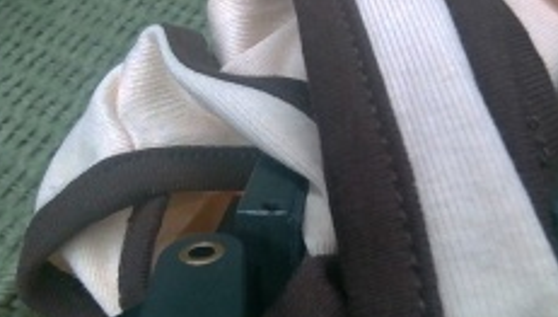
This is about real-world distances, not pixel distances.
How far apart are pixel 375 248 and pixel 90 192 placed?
56 millimetres

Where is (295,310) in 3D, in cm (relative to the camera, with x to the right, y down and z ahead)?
(0.2, 1.9, 6.8)

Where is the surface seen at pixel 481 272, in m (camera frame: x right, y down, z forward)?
(0.024, 0.013, 0.059)

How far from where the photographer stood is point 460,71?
6.8cm

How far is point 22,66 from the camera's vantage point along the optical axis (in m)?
0.36

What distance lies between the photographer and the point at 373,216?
0.210 ft

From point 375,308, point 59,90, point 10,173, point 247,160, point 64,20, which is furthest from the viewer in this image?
point 64,20

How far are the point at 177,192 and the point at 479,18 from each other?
2.39 inches

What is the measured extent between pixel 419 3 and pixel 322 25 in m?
0.01

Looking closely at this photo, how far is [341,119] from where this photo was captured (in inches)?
2.74

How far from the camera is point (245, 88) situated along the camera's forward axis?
0.292 feet

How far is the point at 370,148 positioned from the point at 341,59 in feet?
0.04

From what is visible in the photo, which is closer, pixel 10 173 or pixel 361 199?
pixel 361 199

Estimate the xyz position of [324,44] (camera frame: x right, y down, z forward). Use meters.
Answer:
(0.007, -0.016, 0.074)

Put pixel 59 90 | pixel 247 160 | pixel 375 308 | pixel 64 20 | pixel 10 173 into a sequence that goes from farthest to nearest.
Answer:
pixel 64 20 > pixel 59 90 > pixel 10 173 > pixel 247 160 > pixel 375 308

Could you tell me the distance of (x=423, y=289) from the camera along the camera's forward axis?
5.9 cm

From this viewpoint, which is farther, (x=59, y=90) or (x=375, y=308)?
(x=59, y=90)

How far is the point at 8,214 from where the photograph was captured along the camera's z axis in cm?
31.1

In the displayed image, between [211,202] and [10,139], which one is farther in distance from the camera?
[10,139]

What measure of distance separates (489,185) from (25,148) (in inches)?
12.56

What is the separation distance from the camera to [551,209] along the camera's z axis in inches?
2.72

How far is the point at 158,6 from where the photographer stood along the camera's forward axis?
1.258ft
